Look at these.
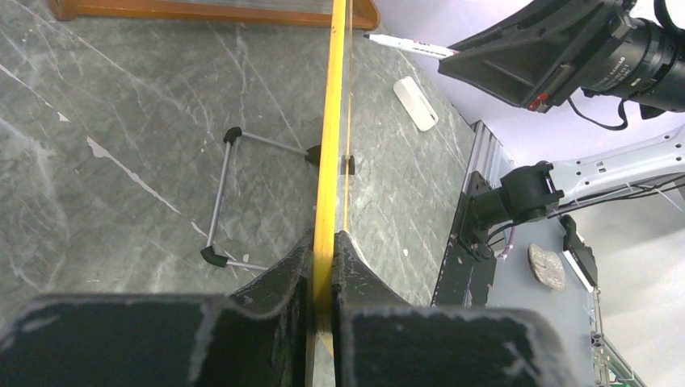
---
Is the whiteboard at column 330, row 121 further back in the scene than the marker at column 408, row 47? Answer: No
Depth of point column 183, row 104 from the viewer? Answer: 36.7 centimeters
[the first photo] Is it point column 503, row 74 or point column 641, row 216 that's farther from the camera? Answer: Point column 641, row 216
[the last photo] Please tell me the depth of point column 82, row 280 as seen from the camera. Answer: 26.3 centimeters
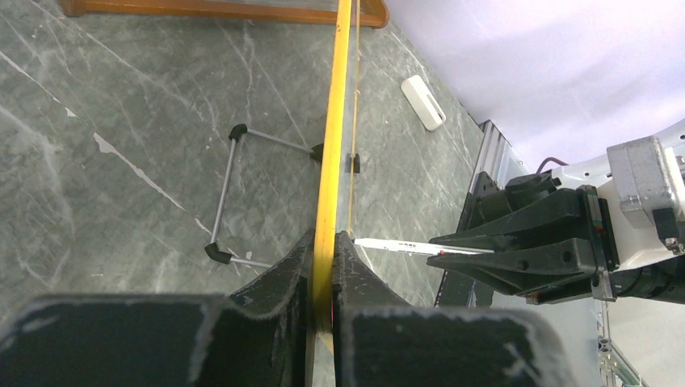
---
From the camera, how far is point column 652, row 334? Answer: 86.3 centimeters
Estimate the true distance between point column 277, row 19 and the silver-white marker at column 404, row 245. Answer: 37.1 centimeters
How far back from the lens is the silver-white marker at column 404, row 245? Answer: 30.1 centimeters
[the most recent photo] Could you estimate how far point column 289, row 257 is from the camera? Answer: 11.2 centimeters
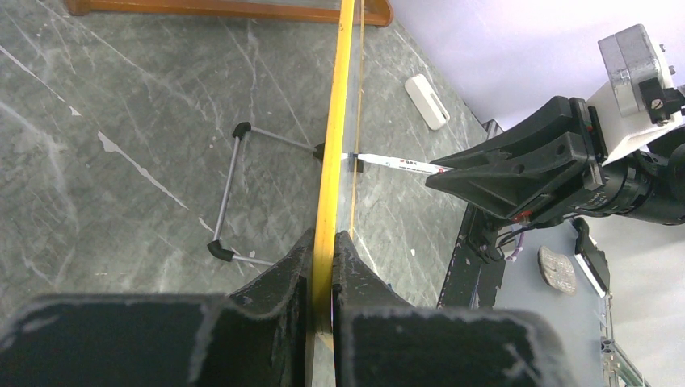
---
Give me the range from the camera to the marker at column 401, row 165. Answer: 31.0 centimeters
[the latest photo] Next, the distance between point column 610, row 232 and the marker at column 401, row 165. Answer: 95.5 centimeters
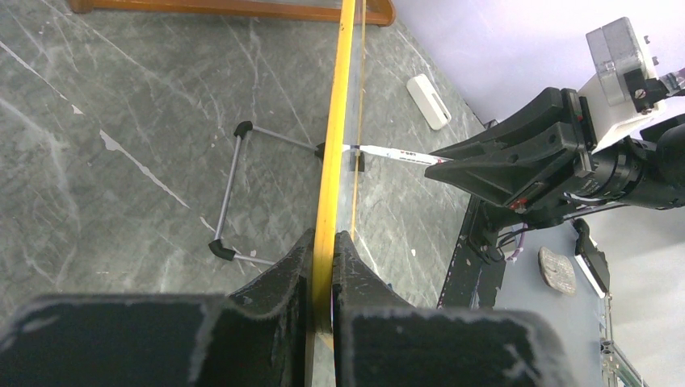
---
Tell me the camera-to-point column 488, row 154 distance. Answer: 29.6 centimeters
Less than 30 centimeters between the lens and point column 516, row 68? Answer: No
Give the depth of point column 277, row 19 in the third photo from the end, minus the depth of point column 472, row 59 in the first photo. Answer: 19.0 centimeters
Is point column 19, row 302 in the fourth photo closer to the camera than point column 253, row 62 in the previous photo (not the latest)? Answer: Yes
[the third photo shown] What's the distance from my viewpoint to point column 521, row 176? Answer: 26.9 centimeters
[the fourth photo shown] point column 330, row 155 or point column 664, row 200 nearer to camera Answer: Point column 330, row 155
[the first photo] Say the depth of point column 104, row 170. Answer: 29.9 centimeters
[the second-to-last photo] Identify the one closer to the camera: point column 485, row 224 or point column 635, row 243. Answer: Point column 485, row 224
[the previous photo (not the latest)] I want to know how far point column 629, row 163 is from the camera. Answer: 26.4 centimeters
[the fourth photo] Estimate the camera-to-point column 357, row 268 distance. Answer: 10.1 centimeters
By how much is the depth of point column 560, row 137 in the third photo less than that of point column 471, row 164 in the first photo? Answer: 48.4 centimeters
